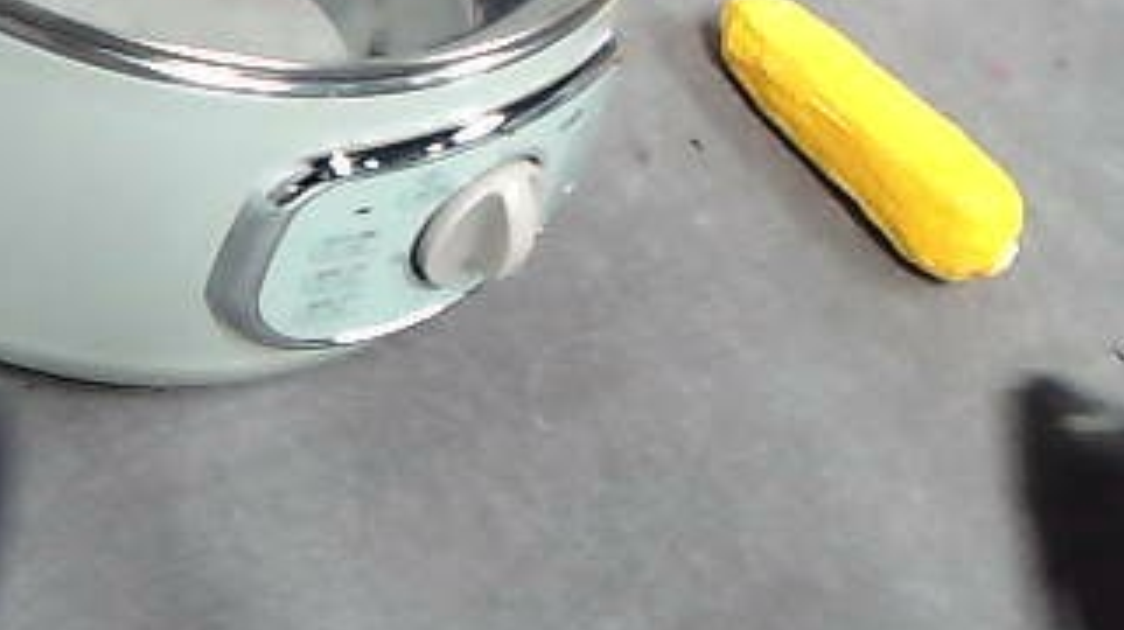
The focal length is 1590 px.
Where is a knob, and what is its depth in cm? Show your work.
Location: (481, 232)
Opposite edges: (417, 270), (540, 196)
Size in the image = √((540 − 417)² + (270 − 196)²) = 144 px
True size ≈ 3.4 cm
Depth = focal length × true size ÷ size in the image = 1590 × 3.4 ÷ 144 = 37.5 cm
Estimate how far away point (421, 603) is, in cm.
41.0
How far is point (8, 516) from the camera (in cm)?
39.0
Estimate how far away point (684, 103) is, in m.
0.569
